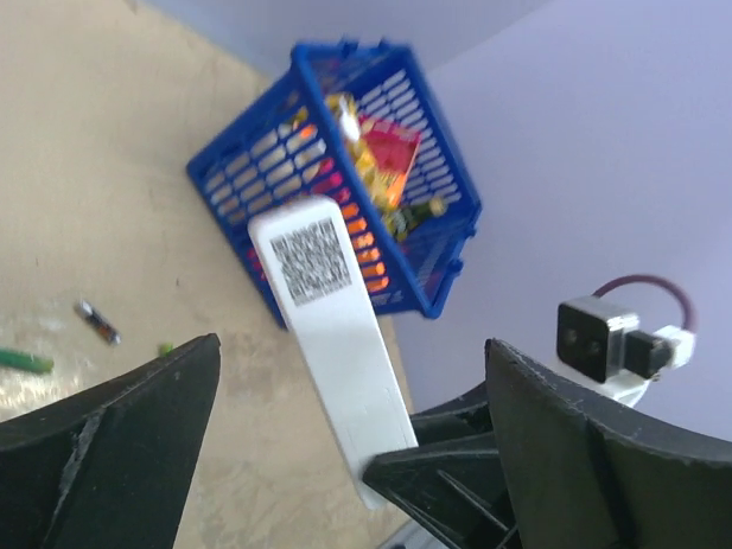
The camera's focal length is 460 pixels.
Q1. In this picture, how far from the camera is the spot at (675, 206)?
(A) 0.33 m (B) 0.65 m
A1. B

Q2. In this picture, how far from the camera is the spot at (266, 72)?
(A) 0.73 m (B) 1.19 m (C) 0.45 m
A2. A

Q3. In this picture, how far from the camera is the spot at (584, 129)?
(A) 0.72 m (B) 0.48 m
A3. A

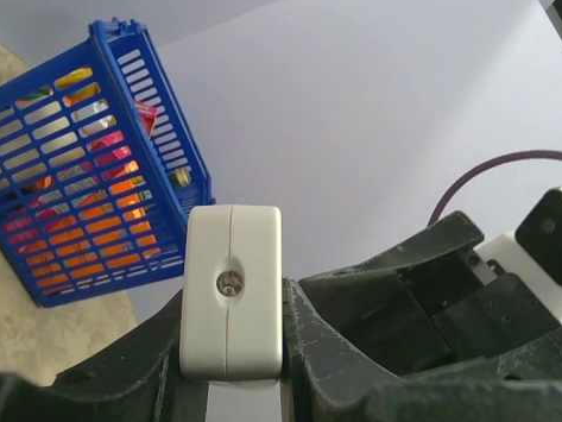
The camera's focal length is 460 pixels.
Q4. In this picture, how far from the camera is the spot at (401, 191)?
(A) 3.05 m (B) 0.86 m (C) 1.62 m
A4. B

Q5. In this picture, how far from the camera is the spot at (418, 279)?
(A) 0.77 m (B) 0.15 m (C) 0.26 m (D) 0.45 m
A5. C

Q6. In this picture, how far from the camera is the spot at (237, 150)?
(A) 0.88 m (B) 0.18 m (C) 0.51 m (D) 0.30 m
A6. A

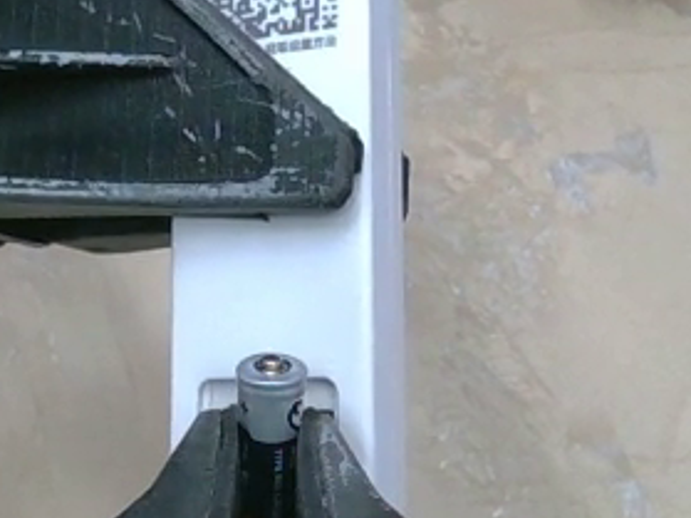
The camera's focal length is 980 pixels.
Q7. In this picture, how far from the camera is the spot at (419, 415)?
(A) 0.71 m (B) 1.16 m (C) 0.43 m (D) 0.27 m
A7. C

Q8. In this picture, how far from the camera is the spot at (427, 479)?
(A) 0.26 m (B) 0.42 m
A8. B

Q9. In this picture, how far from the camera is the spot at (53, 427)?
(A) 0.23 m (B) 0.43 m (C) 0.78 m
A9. B

